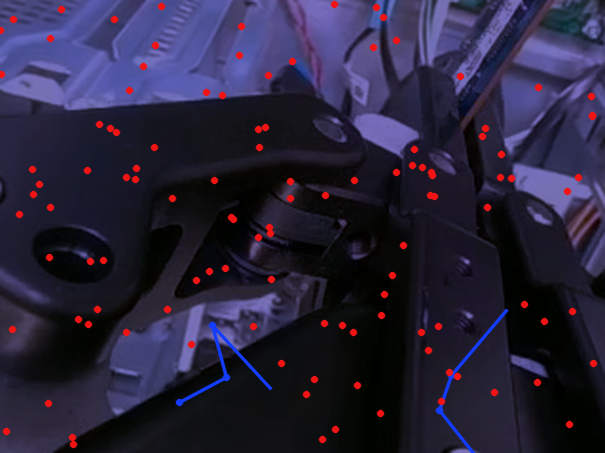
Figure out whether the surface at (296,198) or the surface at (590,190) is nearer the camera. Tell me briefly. Pretty sure it's the surface at (296,198).
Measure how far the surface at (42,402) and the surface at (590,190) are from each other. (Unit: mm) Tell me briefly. Looks like 287 mm.
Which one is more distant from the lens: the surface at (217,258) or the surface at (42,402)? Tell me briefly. The surface at (217,258) is deeper.
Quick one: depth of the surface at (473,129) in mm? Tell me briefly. Looks like 140 mm.
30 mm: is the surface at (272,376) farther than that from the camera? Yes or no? yes
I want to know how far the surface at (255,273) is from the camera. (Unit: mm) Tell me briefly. Approximately 106 mm.
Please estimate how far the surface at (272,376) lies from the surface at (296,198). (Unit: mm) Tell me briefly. Somewhere around 33 mm.
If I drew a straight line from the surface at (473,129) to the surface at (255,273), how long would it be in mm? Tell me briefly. Close to 57 mm.
